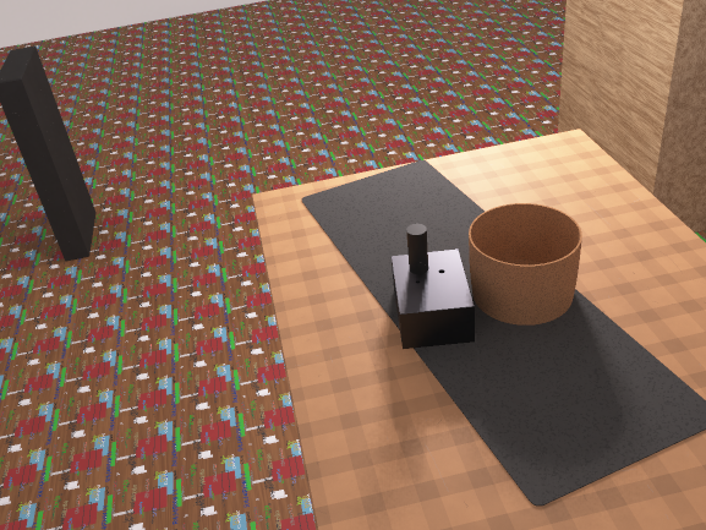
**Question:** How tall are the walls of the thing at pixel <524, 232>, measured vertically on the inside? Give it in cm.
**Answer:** 8.3

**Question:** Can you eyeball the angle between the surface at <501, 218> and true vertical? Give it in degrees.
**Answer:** 0

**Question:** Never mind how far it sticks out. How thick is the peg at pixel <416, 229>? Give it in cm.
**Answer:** 2.3

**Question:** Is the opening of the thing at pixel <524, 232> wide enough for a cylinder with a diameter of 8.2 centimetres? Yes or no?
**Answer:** Yes.

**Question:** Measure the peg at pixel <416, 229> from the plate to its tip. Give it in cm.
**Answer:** 5.7

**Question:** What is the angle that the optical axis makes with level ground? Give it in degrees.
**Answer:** 37

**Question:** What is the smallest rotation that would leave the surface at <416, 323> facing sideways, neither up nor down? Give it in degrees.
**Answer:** 0

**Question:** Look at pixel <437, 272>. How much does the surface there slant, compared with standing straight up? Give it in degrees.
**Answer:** 88

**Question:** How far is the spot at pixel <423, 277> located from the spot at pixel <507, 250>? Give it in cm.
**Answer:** 14.1

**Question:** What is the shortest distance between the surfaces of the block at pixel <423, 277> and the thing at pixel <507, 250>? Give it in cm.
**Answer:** 0.9

